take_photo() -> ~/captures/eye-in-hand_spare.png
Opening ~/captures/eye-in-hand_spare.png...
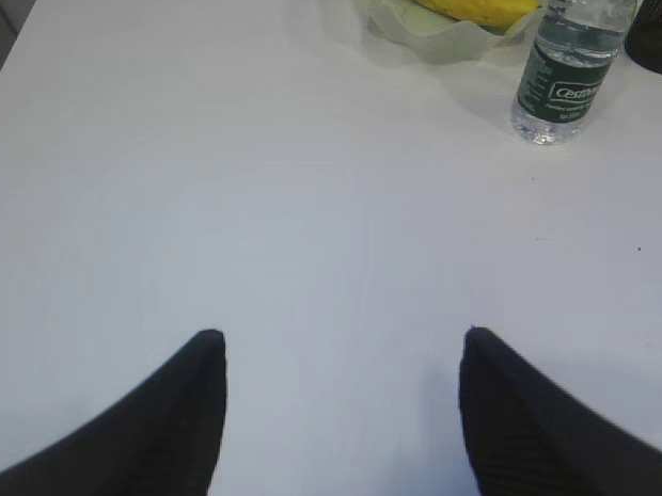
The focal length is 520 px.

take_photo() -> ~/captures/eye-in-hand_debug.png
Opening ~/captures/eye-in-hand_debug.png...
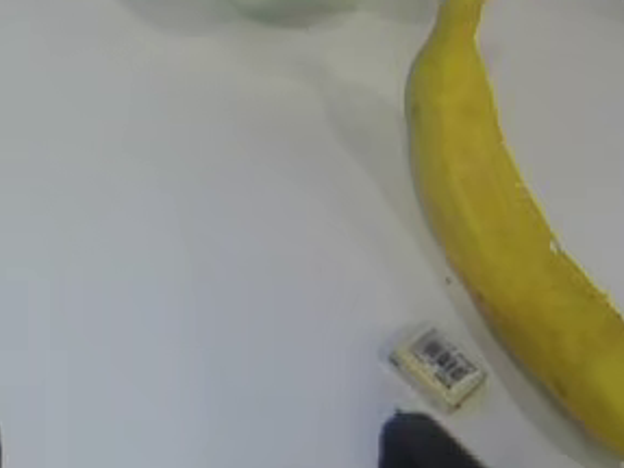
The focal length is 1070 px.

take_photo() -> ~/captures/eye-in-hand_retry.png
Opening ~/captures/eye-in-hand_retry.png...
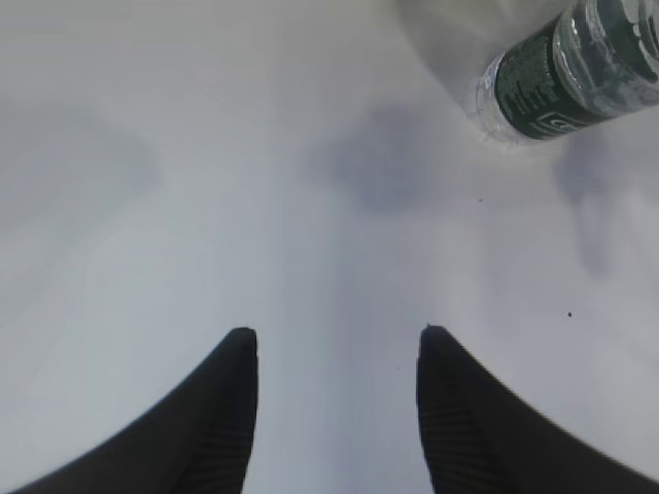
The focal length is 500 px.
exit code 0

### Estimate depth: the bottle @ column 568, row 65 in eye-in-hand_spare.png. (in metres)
0.385 metres

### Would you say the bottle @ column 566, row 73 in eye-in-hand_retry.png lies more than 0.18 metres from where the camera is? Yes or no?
yes

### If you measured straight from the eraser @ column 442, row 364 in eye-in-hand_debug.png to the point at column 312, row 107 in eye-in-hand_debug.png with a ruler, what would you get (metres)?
0.142 metres

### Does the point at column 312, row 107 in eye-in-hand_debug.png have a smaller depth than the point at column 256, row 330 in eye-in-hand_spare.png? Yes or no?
no

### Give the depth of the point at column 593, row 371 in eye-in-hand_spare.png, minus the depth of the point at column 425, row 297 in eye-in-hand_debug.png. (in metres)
-0.122 metres

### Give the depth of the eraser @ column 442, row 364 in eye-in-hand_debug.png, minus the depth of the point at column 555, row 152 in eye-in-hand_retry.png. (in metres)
0.106 metres

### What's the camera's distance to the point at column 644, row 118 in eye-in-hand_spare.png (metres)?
0.470 metres

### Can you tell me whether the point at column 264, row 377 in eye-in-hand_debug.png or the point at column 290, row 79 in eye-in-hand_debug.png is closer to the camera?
the point at column 264, row 377 in eye-in-hand_debug.png

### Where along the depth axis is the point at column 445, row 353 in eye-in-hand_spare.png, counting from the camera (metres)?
0.353 metres

